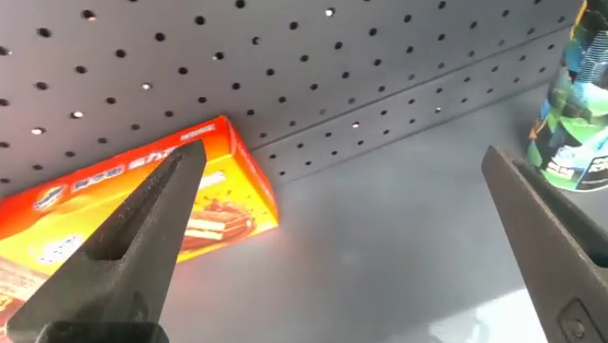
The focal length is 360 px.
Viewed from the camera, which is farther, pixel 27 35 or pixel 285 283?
pixel 285 283

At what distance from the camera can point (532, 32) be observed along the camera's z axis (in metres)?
0.27

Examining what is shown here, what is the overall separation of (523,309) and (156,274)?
23.2cm

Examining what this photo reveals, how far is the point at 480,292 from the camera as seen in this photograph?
0.24m

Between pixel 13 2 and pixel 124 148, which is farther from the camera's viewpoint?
pixel 124 148

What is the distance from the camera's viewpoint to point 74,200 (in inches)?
9.18

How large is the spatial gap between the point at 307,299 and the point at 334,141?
12.8 centimetres

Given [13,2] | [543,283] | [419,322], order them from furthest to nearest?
[419,322]
[13,2]
[543,283]

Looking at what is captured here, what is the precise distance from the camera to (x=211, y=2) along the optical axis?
0.20m

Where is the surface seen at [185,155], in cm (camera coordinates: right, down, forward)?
(-3.7, -0.5, 11.3)

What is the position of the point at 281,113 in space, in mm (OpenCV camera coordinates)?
(-17, -43, 266)

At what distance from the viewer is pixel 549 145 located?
0.792 ft

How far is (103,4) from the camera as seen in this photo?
7.25 inches

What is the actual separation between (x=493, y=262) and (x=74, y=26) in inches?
11.56

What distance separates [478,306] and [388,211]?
9.3 centimetres

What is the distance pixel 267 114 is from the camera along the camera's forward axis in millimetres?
264

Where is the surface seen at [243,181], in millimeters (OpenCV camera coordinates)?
(-41, 7, 245)

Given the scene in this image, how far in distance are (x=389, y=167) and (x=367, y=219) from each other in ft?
0.17

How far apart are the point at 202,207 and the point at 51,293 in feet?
0.61

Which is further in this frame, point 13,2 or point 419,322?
point 419,322

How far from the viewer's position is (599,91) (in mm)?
191

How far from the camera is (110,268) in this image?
76 mm

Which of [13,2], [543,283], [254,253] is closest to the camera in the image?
[543,283]
